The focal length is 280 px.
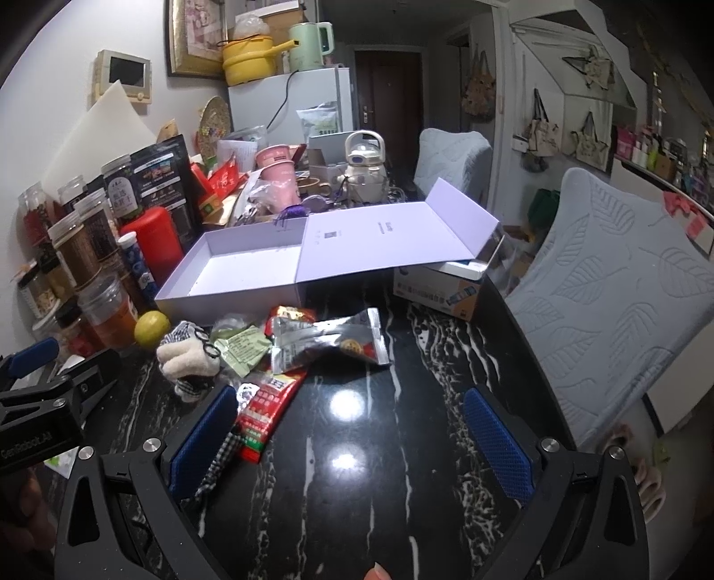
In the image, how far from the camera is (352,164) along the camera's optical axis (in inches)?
22.75

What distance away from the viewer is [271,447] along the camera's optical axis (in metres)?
0.228

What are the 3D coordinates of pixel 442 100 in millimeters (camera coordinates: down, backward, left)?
(-2547, -2594, -1142)

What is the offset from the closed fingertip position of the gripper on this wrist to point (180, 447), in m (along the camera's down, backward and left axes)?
(0.008, 0.065, 0.054)

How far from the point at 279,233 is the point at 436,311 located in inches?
12.96

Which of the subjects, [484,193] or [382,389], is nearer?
[382,389]

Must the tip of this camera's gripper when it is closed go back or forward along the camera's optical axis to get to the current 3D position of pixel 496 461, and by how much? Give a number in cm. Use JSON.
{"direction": "back", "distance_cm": 5.6}

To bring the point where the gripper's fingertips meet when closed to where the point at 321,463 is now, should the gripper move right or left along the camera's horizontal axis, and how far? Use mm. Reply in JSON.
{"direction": "left", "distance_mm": 27}

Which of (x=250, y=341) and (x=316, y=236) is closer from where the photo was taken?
(x=250, y=341)

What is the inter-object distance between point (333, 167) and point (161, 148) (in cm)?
42.8

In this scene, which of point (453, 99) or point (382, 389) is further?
point (453, 99)

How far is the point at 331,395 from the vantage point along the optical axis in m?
0.272

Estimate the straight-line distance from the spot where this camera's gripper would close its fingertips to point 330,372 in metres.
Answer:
0.173

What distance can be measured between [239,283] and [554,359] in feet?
1.985

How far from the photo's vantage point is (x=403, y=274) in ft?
1.189

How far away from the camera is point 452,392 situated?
26.3 cm

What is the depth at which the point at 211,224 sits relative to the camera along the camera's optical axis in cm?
50.8

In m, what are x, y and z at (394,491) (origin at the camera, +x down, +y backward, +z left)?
(0.158, -0.191, -0.036)

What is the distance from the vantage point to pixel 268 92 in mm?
837

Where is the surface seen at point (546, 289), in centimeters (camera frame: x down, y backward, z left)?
(-3.2, -48.8, -42.5)

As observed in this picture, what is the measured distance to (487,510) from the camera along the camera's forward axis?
6.39 inches

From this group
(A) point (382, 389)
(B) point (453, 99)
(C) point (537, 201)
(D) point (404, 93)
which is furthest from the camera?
(D) point (404, 93)

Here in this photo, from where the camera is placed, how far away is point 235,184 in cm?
54.4

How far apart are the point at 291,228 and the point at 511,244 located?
5.478 feet

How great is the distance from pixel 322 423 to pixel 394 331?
0.147 m

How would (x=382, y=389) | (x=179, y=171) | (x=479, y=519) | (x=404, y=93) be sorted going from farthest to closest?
(x=404, y=93) > (x=179, y=171) > (x=382, y=389) > (x=479, y=519)

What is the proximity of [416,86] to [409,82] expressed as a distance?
11.3 cm
